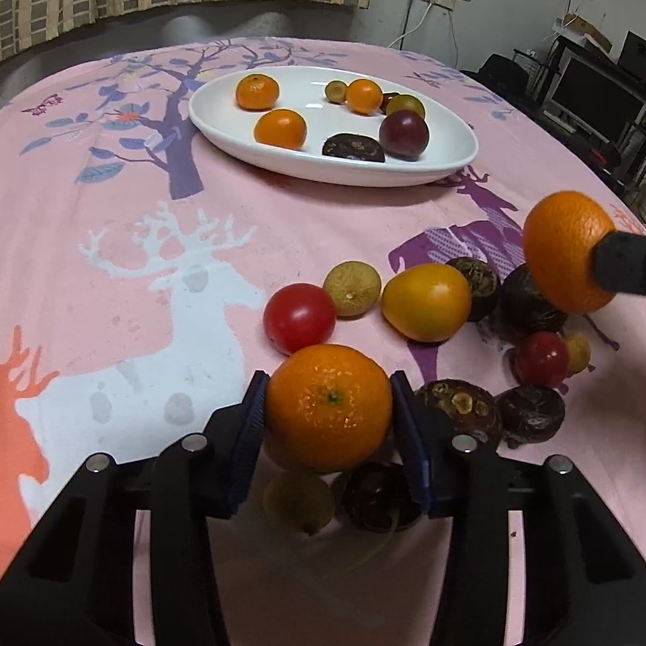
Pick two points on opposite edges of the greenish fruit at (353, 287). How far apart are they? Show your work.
Physical size: about 2.6 cm
Opposite edges: (341, 262), (366, 312)
Size in pixels = sqrt((366 - 341)^2 + (312 - 262)^2) = 56 px
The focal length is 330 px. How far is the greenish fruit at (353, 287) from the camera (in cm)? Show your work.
Depth = focal length * physical size / size in pixels = 330 * 2.6 / 56 = 15.3 cm
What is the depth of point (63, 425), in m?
0.10
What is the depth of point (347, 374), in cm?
10.1
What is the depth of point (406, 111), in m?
0.23
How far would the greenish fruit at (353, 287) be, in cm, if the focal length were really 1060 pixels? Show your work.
Depth = focal length * physical size / size in pixels = 1060 * 2.6 / 56 = 49.2 cm
